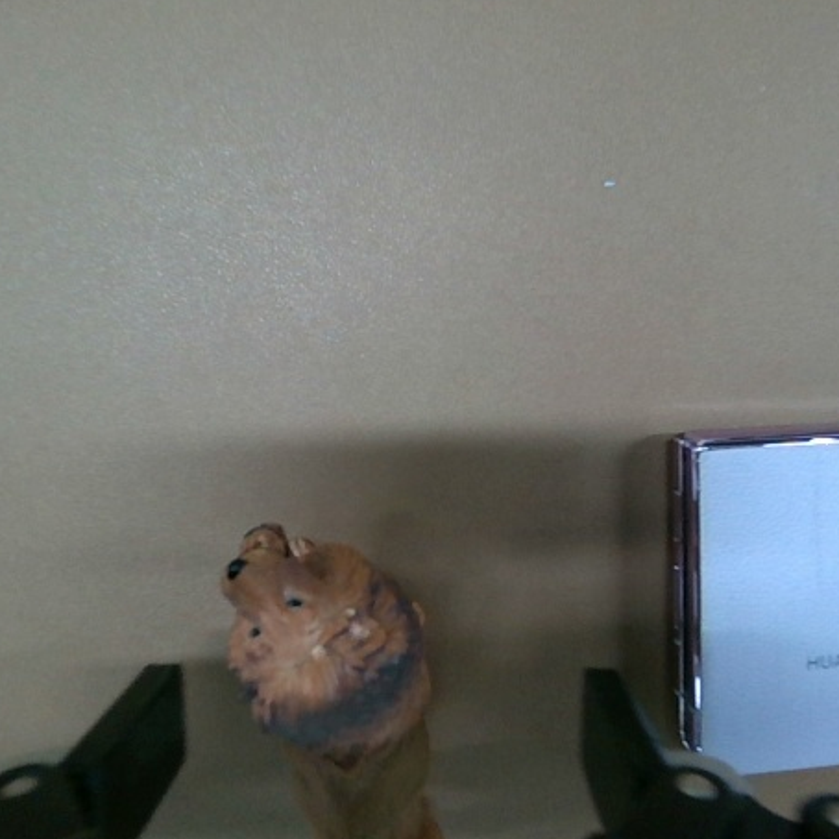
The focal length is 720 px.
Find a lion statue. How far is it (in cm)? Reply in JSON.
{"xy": [329, 658], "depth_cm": 12.1}
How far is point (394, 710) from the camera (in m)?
0.127
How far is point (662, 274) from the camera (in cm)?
18.4
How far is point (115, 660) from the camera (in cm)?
18.4
